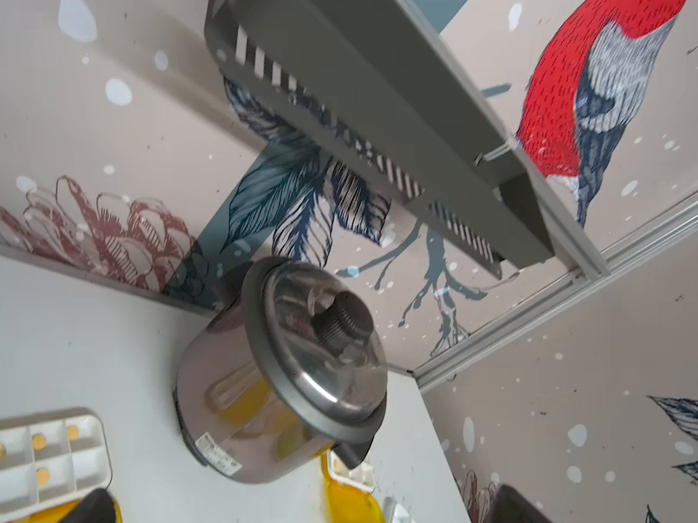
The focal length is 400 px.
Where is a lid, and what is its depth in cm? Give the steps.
Position in the image: (311, 333)
Opposite edges: (284, 259), (352, 442)
Apparent size = √((352 − 284)² + (442 − 259)²) = 195 px
True size ≈ 18.3 cm
Depth = focal length × true size / apparent size = 400 × 18.3 / 195 = 37.5 cm
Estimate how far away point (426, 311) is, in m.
0.780
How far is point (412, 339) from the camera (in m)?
0.850
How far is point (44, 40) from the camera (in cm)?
33.1
